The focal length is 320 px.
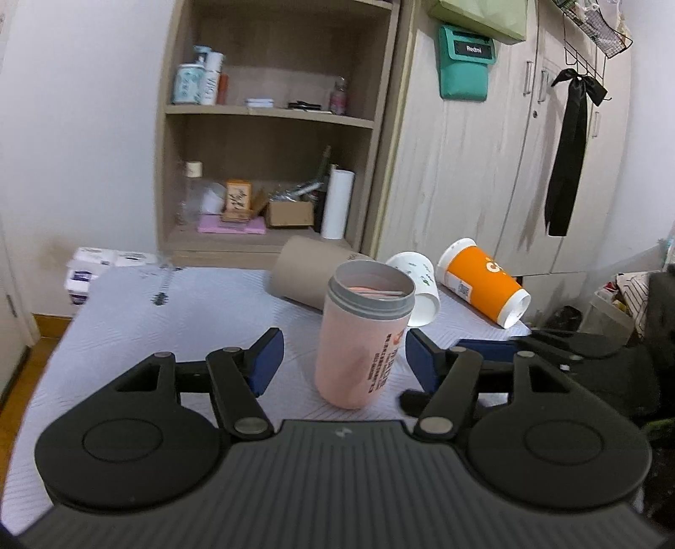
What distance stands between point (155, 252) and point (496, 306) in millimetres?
1036

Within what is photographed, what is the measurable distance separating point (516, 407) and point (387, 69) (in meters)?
0.72

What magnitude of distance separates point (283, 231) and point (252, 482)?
0.79 metres

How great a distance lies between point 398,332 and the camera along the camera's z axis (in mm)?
204

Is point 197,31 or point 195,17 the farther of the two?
point 197,31

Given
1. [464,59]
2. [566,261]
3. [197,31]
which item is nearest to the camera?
[464,59]

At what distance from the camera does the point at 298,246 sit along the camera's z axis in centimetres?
35.5

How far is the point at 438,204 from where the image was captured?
2.362ft

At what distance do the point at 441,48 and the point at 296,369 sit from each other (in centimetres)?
65.9

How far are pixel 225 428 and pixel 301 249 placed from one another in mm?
298

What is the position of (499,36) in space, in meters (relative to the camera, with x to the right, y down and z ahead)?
(0.344, -0.487, 0.488)

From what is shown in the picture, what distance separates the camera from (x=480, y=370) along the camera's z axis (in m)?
0.09

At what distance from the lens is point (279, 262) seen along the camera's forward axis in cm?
35.0

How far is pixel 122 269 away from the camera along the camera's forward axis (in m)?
0.37

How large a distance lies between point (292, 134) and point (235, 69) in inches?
10.50

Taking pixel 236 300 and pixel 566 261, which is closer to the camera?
pixel 236 300

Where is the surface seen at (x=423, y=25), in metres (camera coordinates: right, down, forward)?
(0.176, -0.504, 0.518)

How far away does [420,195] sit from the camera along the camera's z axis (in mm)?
698

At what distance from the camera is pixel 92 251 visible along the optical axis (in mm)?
733

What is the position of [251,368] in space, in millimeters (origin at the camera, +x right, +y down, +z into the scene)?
(-30, 36, 101)

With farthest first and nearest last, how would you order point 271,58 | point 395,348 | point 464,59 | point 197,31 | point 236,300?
point 271,58 → point 197,31 → point 464,59 → point 236,300 → point 395,348

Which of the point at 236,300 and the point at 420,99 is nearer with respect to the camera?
the point at 236,300

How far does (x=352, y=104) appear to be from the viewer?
790mm
